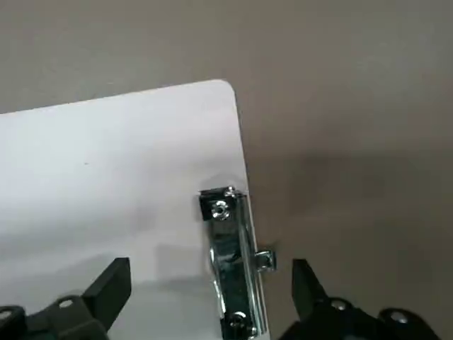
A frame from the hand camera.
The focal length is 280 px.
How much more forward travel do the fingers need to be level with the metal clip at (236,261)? 0.9 cm
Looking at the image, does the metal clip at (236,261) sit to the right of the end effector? yep
